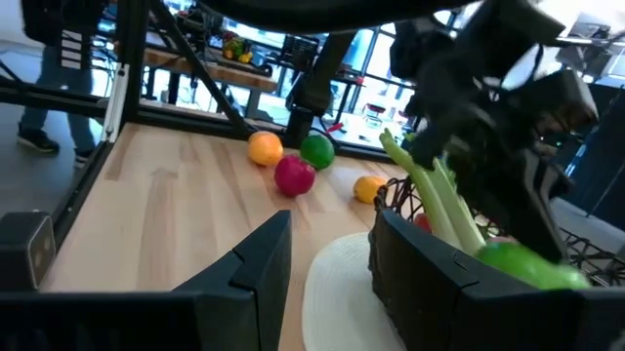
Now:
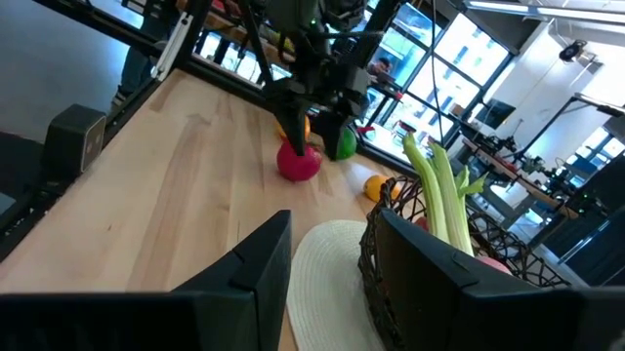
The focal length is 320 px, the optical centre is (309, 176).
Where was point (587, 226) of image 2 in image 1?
[568, 156]
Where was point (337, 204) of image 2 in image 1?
[331, 219]
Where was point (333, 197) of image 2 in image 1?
[325, 213]
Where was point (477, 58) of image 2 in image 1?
hidden
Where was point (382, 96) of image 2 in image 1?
[344, 84]
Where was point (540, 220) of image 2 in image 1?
hidden
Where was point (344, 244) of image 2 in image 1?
[351, 264]
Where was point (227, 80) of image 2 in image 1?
[184, 120]
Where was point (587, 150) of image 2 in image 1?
hidden
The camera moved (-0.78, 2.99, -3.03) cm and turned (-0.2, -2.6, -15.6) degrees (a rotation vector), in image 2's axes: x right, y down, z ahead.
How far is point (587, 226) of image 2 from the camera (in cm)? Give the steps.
Same point in image 1: (568, 156)
Lens distortion: small
With the camera's turn undone = (568, 156) rotated by (0.2, 2.6, 15.6) degrees = (589, 229)
Shift in y = 229 - 226 = 3 px, too small to triangulate
Depth ≈ 351.8 cm
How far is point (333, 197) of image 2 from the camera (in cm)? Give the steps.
Same point in image 1: (325, 213)
Lens distortion: small
With the camera's turn undone = (325, 213) rotated by (0.2, 2.6, 15.6) degrees = (329, 217)
Shift in y = 217 - 197 = 20 px
Pixels from centre = 217 - 176 = 41 px
Depth = (focal length × move down - pixels from centre × move ahead) / shift = (320 × 2.99 - 41 × (-3.03)) / 20 = (956.8 - (-124.23)) / 20 = 1081.03 / 20 = 54.1 cm
